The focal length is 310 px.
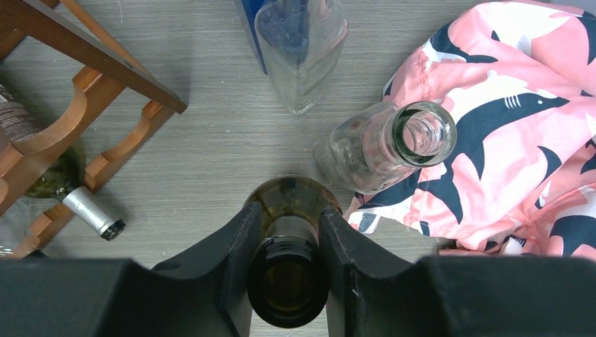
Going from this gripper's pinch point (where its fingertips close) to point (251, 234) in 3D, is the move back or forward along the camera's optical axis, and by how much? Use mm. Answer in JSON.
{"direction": "back", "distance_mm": 32}

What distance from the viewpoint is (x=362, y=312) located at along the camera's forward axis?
0.215 feet

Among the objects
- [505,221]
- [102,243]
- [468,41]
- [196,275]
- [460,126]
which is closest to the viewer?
[196,275]

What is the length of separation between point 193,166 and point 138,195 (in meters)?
0.081

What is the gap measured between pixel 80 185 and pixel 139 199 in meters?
0.066

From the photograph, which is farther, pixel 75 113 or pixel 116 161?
pixel 116 161

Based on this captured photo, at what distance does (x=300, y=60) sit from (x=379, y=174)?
9.8 centimetres

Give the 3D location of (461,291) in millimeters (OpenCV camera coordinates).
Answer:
(18, 13, 33)

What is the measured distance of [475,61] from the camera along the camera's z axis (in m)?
0.309

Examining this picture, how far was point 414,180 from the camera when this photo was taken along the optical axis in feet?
0.904

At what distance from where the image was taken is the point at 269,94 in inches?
15.37

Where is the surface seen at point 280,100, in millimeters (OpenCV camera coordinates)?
(-16, -86, 367)

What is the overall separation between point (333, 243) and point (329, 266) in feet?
0.050

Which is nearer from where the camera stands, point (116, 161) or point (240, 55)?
point (116, 161)

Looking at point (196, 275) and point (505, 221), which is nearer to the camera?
point (196, 275)

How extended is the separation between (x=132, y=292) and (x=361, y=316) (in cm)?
4.7

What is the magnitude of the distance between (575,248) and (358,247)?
0.341m

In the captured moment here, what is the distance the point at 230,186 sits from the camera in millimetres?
389

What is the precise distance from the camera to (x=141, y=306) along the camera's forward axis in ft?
0.145

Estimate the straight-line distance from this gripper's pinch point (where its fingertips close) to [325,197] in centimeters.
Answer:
4.8

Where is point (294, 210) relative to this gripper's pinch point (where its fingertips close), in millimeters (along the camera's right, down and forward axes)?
(3, 3, 20)

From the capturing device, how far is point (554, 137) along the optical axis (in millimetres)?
263

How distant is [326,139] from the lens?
15.31 inches

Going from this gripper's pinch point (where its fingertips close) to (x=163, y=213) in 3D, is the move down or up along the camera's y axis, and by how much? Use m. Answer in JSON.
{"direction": "down", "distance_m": 0.035}

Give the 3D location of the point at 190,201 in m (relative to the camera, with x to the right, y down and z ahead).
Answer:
(-0.133, 0.037, 0.389)

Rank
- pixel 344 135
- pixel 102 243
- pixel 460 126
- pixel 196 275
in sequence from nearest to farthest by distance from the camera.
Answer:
pixel 196 275 → pixel 344 135 → pixel 460 126 → pixel 102 243

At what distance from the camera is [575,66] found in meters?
0.299
